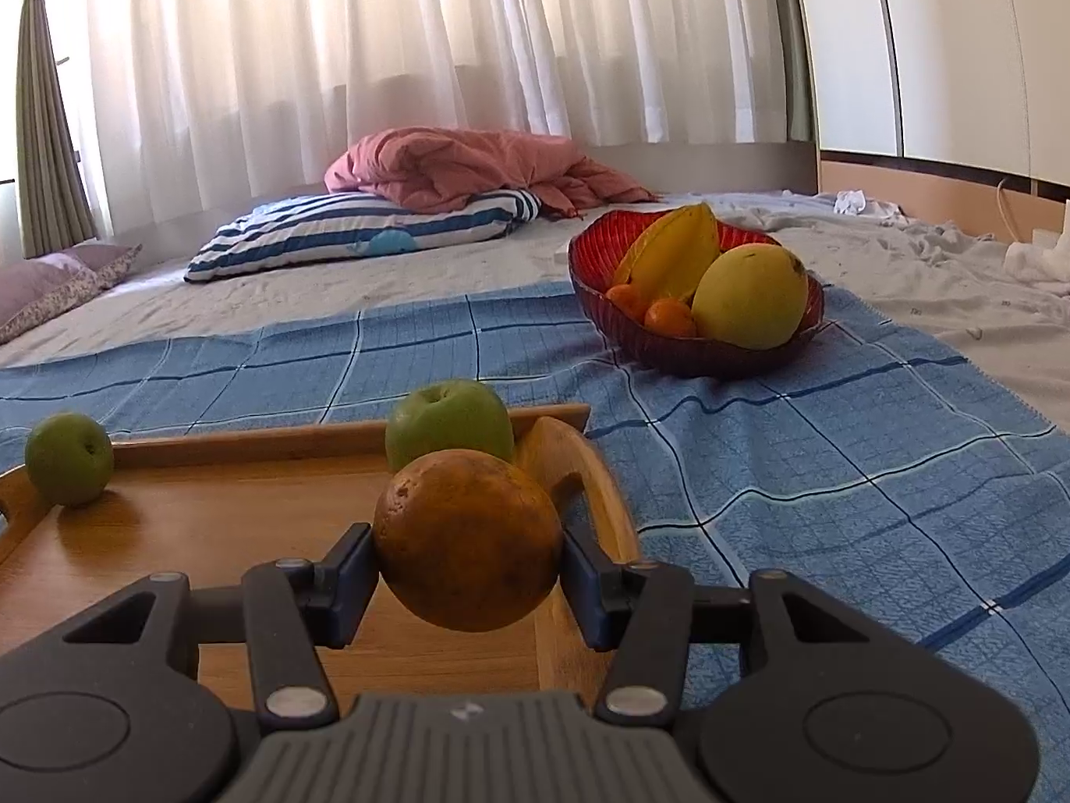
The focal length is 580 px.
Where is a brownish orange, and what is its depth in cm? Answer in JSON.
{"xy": [467, 537], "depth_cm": 11.9}
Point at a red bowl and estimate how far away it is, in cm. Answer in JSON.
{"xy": [593, 264], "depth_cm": 47.5}
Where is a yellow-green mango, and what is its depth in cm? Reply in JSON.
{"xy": [748, 296], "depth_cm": 35.4}
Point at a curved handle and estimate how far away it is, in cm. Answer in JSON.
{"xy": [570, 460], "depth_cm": 25.0}
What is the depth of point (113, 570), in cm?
23.8
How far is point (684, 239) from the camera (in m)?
0.425
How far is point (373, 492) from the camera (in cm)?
28.8
